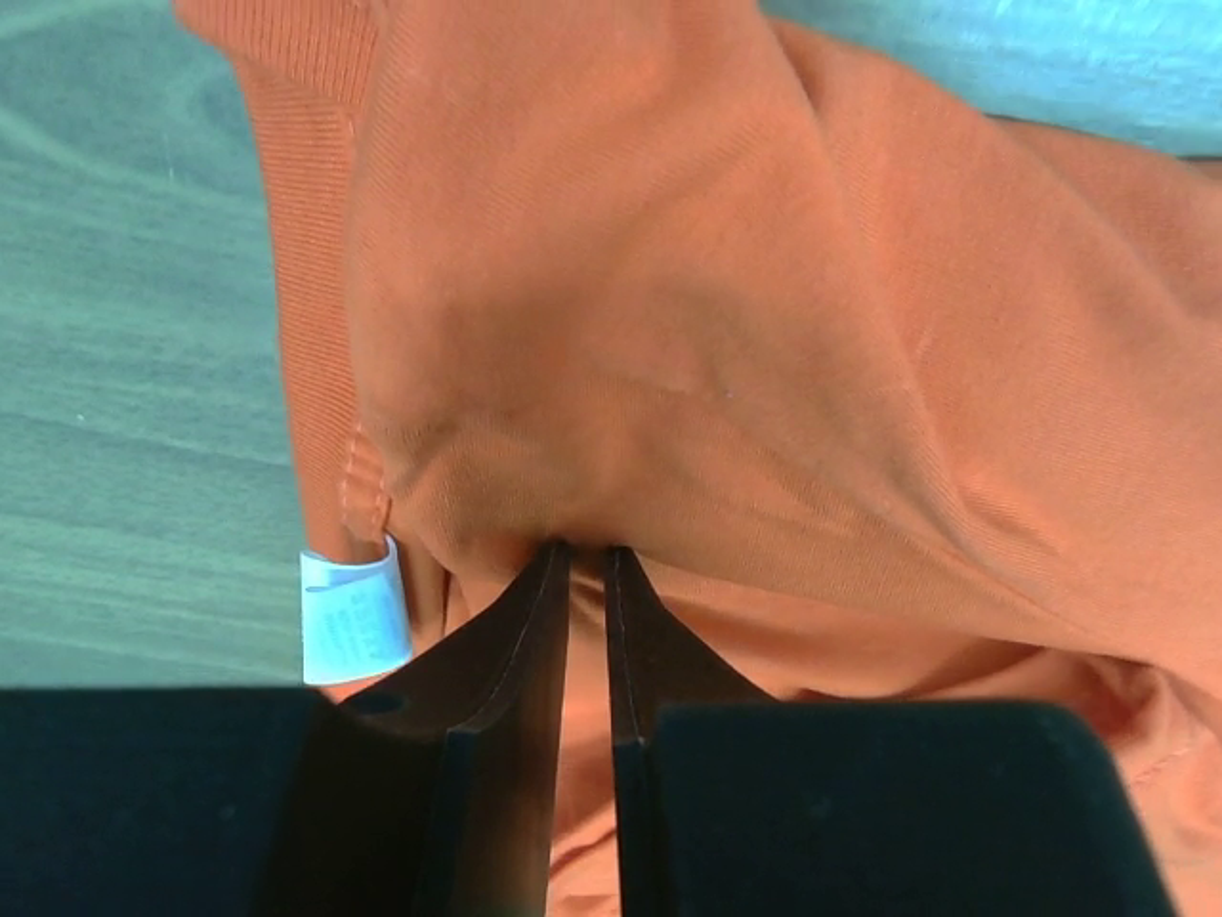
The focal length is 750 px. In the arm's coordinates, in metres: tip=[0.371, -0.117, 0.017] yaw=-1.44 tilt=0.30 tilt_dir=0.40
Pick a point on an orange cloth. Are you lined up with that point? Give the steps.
Orange cloth: pixel (673, 277)
Going straight down, the gripper lands at: (584, 557)
Gap right in the picture ≈ 0.016 m
Gap up in the picture ≈ 0.057 m
Picture right, in the arm's axes = (cos(yaw), sin(yaw)) = (cos(-1.44), sin(-1.44)) = (0.130, -0.991)
Picture up, in the arm's axes = (-sin(yaw), cos(yaw)) = (0.991, 0.130)
Move = gap right * picture right + gap up * picture up = 0.016 * (0.130, -0.991) + 0.057 * (0.991, 0.130) = (0.059, -0.008) m
Target = tip + move = (0.371, -0.117) + (0.059, -0.008) = (0.430, -0.125) m
Distance to move = sqrt(0.059^2 + (-0.008)^2) = 0.060 m
Lined up (within 0.02 m)? 0.060 >= 0.02, so no
